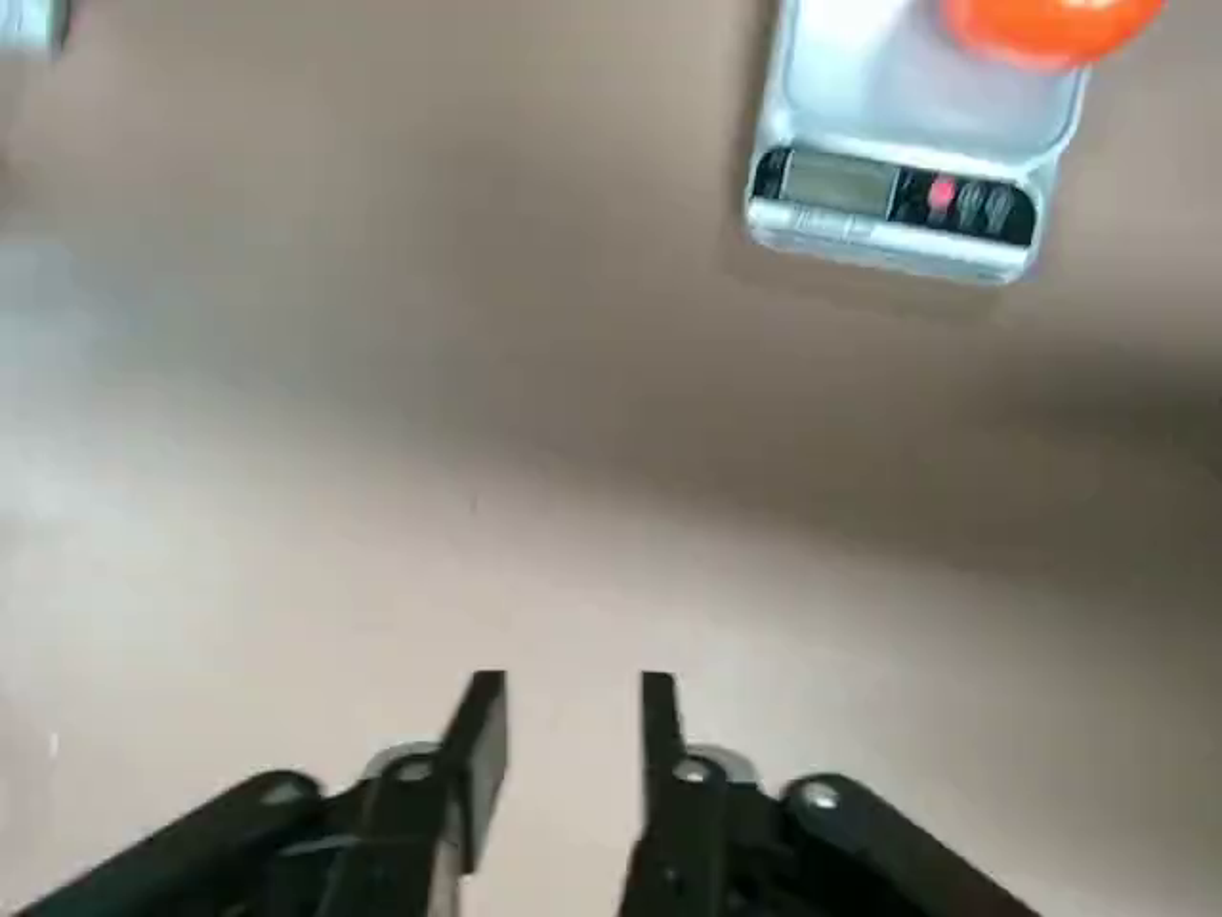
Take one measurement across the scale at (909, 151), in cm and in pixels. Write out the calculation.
True span: about 14.2 cm
Edges: (762, 108), (1057, 160)
Span in pixels = sqrt((1057 - 762)^2 + (160 - 108)^2) = 300 px
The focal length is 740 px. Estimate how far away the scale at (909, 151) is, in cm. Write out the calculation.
Depth = focal length * true span / span in pixels = 740 * 14.2 / 300 = 35.0 cm
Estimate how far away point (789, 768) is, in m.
0.415
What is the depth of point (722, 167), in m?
0.385
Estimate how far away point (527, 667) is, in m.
0.413
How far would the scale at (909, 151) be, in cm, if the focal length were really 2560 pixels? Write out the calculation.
Depth = focal length * true span / span in pixels = 2560 * 14.2 / 300 = 121.2 cm
